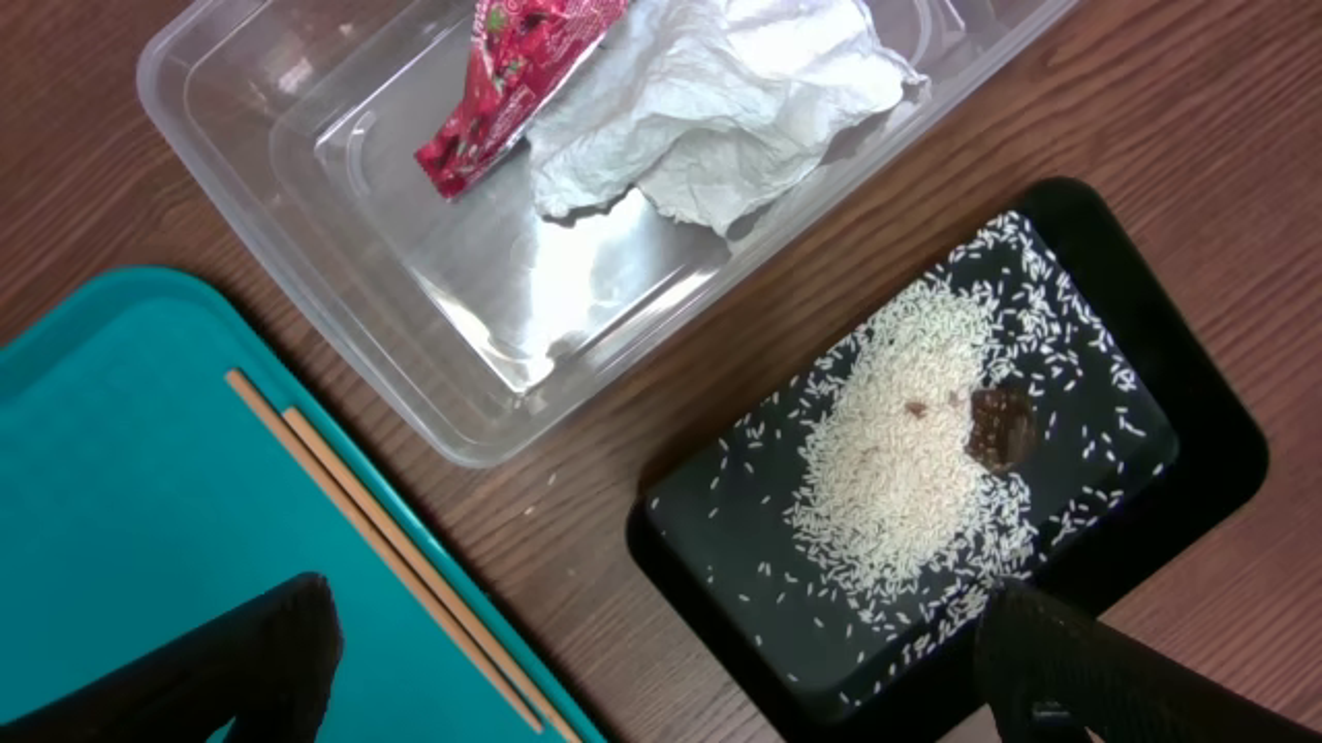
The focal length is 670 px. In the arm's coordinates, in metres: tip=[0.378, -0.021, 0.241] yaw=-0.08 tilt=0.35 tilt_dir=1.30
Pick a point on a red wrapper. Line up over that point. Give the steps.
Red wrapper: at (533, 34)
Spot straight below the gripper: (623, 395)
Offset right in the picture: about -0.039 m
Offset up in the picture: about 0.161 m
Picture right, in the arm's axes = (cos(yaw), sin(yaw)) = (cos(-0.08), sin(-0.08)) = (0.997, -0.080)
Picture up, in the arm's axes = (-sin(yaw), cos(yaw)) = (0.080, 0.997)
Move = offset right * picture right + offset up * picture up = -0.039 * (0.997, -0.080) + 0.161 * (0.080, 0.997) = (-0.026, 0.164) m
Goal = tip + move = (0.378, -0.021) + (-0.026, 0.164) = (0.352, 0.143) m
Distance to move = sqrt((-0.026)^2 + 0.164^2) = 0.166 m
Already lined up (within 0.02 m)? 0.166 >= 0.02, so no
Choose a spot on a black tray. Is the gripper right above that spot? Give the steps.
Black tray: at (1205, 444)
Spot straight below the gripper: (623, 395)
Offset right in the picture: about 0.303 m
Offset up in the picture: about -0.023 m
Picture right, in the arm's axes = (cos(yaw), sin(yaw)) = (cos(-0.08), sin(-0.08)) = (0.997, -0.080)
Picture up, in the arm's axes = (-sin(yaw), cos(yaw)) = (0.080, 0.997)
Move = offset right * picture right + offset up * picture up = 0.303 * (0.997, -0.080) + (-0.023) * (0.080, 0.997) = (0.300, -0.047) m
Goal = tip + move = (0.378, -0.021) + (0.300, -0.047) = (0.678, -0.068) m
Distance to move = sqrt(0.300^2 + (-0.047)^2) = 0.304 m
Lined up (within 0.02 m)? 0.304 >= 0.02, so no
